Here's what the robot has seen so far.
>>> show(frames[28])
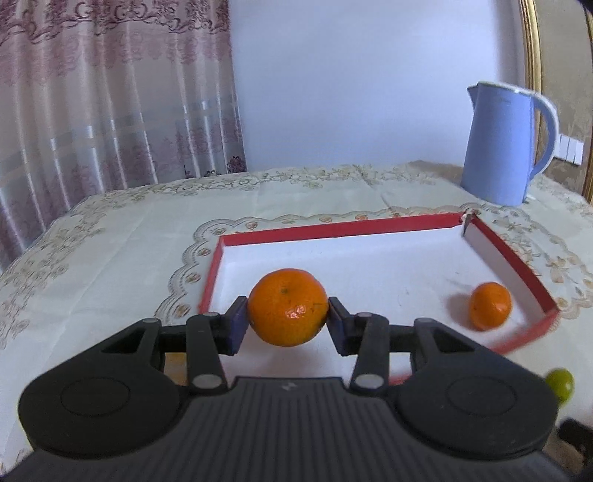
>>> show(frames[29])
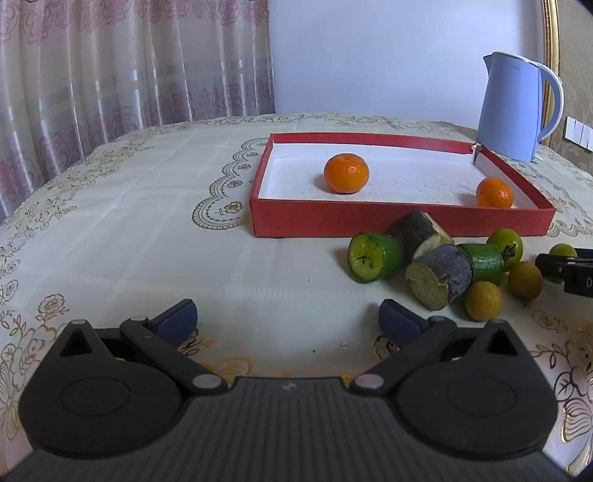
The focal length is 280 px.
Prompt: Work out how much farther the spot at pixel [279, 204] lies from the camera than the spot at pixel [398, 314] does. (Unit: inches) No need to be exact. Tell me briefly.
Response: Estimated 3 inches.

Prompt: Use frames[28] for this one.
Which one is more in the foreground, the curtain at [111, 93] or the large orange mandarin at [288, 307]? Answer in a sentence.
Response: The closer one is the large orange mandarin.

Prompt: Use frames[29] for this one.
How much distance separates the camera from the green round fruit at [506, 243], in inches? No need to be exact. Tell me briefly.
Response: Somewhere near 6 inches.

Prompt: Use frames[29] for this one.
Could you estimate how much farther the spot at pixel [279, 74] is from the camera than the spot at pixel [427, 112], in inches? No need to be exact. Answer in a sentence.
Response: The gap is 8 inches.

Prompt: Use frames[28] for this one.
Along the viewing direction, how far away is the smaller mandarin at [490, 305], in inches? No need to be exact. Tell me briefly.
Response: About 7 inches.

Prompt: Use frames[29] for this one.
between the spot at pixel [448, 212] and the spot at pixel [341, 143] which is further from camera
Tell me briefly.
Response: Farther: the spot at pixel [341, 143]

